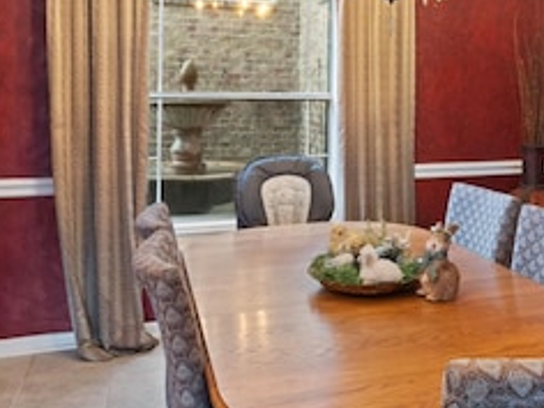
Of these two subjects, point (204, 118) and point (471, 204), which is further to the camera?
point (204, 118)

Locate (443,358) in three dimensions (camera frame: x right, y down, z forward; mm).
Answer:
(395, 344, 1562)

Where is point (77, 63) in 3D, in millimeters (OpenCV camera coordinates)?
(-965, -736, 3648)

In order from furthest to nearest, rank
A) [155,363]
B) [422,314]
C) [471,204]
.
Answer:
1. [155,363]
2. [471,204]
3. [422,314]

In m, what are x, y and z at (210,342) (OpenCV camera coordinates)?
(-0.13, 0.32, 1.75)

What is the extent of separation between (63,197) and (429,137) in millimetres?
2127

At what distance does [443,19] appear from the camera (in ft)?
13.5

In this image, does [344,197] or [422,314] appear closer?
[422,314]

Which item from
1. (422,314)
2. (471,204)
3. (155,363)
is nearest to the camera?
(422,314)

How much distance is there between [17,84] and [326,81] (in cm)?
170

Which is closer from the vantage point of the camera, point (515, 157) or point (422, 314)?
point (422, 314)

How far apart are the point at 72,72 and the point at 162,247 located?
202cm

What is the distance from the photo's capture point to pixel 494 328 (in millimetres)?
1722

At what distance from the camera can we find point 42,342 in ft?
13.0

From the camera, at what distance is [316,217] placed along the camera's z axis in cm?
347

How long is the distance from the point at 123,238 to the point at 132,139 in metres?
0.51

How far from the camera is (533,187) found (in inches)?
154

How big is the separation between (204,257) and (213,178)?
5.95ft

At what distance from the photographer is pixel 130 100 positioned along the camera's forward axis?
372 cm

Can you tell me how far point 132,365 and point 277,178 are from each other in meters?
1.19

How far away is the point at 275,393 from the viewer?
4.79 ft

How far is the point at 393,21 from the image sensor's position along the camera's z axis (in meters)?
3.98

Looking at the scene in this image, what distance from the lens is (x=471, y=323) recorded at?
69.7 inches
